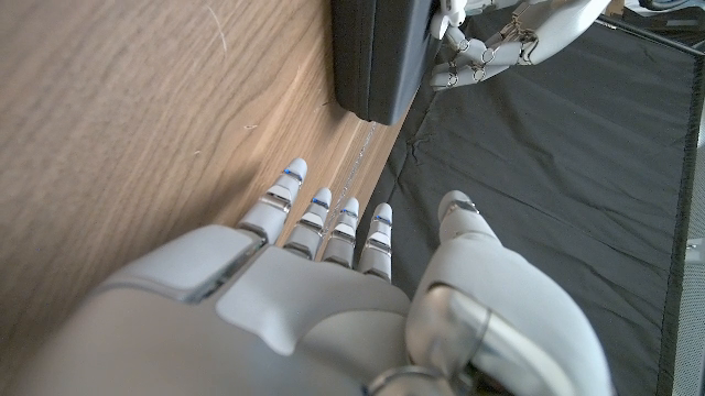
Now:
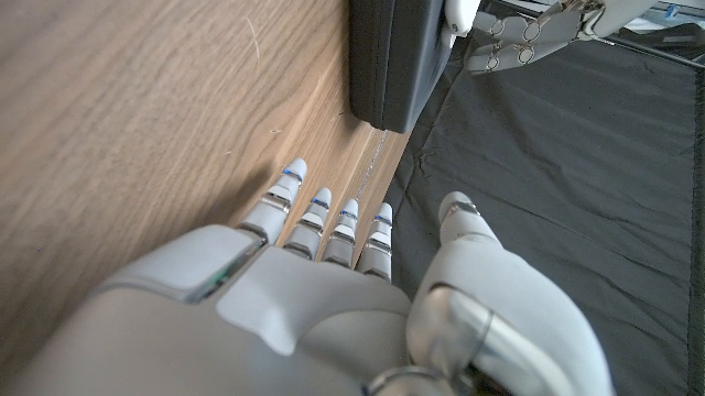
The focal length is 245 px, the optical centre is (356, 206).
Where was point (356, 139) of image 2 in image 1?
[343, 128]
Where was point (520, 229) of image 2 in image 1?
[509, 217]
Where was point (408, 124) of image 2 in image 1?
[395, 117]
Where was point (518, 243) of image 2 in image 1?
[507, 232]
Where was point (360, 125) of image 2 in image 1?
[347, 115]
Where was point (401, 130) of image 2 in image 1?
[388, 122]
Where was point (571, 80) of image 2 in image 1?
[569, 66]
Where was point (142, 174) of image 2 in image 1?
[97, 181]
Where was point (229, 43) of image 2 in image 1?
[189, 36]
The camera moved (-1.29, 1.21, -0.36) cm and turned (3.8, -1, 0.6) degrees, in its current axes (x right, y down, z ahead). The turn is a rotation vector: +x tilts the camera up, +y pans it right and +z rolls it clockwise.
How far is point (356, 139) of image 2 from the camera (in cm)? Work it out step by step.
Same point in image 1: (343, 128)
Lens distortion: small
With the camera's turn undone = (343, 128) rotated by (-3.8, 1, -0.6) degrees = (347, 146)
Parallax in x = 347 − 356 = -9 px, too small to triangulate
Depth by eye ≈ 34.5 cm
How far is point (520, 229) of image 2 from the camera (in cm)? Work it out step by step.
Same point in image 1: (509, 217)
Lens distortion: small
With the camera's turn undone = (509, 217) rotated by (-3.8, 1, -0.6) degrees = (516, 232)
Parallax in x = 516 − 520 = -4 px, too small to triangulate
Depth by eye ≈ 68.0 cm
